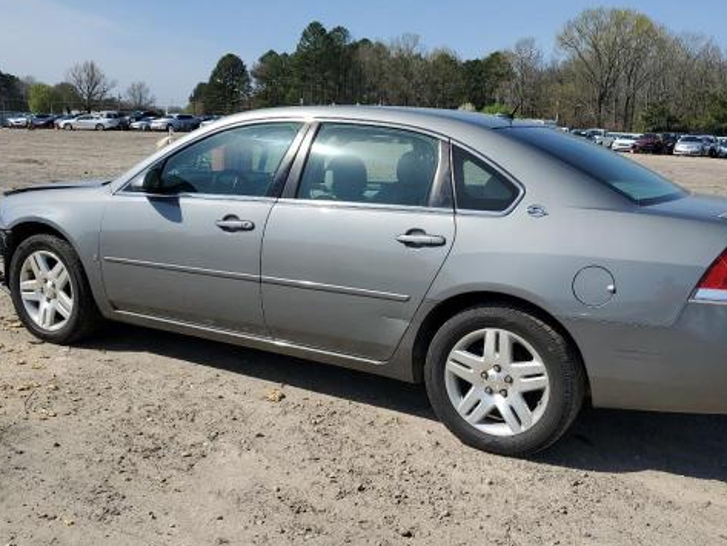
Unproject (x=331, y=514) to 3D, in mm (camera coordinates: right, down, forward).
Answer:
(-136, 1019, 3407)

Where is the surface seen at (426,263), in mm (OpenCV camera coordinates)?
(312, -45, 4018)

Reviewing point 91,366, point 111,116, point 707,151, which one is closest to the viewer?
point 91,366

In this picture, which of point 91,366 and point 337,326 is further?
point 91,366

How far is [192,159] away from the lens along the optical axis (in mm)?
5043

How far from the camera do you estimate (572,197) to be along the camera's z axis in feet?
12.5

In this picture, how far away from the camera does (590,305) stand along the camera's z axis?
363 centimetres

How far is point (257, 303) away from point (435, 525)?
5.83 feet

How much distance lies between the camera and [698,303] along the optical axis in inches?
136

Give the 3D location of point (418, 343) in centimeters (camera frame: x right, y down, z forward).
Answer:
(29, 36, 417)

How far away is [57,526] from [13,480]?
1.70 ft

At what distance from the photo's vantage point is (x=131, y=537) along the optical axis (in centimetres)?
320

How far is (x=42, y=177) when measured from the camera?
1759 centimetres

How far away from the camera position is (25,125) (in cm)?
7329

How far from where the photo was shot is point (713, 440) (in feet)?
13.7

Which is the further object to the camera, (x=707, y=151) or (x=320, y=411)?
(x=707, y=151)

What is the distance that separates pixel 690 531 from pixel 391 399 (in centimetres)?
195

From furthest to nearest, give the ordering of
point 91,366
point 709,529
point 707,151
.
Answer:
point 707,151 → point 91,366 → point 709,529

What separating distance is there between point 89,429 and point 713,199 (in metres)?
3.50

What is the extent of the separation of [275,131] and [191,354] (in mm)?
1683

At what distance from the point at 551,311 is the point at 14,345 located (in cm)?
375

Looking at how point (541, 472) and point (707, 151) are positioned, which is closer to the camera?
point (541, 472)

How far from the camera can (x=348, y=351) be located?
14.4 ft
